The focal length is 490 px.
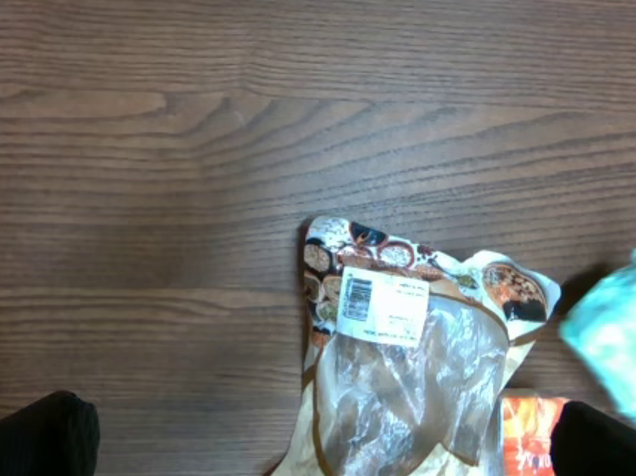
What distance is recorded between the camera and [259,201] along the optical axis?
30.9 cm

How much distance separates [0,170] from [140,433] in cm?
18.5

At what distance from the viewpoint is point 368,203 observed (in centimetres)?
31.5

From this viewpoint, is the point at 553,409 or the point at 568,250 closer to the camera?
the point at 553,409

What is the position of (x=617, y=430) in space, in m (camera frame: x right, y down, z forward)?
(0.049, 0.032, 0.078)

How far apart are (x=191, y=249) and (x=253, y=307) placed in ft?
0.177

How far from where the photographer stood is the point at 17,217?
0.971 ft

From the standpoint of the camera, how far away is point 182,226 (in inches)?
12.00

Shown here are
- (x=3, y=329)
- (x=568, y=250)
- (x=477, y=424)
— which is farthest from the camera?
(x=568, y=250)

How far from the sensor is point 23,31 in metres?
0.295

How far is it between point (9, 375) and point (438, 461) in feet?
0.869

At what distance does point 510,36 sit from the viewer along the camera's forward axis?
32.2cm

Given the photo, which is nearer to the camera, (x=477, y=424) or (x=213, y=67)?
(x=477, y=424)

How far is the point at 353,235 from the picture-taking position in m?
0.275

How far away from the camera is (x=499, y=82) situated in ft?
1.057

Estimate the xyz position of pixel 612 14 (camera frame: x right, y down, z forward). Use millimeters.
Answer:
(201, -152, 329)

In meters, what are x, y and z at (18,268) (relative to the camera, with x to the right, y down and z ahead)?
(-0.184, 0.019, 0.296)

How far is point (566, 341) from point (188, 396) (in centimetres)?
25.7

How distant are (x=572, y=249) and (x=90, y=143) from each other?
32.3 centimetres

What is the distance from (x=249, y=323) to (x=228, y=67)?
16.2cm

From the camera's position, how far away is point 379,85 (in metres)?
0.315

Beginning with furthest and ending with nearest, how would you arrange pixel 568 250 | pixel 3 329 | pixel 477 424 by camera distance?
pixel 568 250 > pixel 3 329 > pixel 477 424

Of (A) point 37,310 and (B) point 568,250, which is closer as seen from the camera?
(A) point 37,310
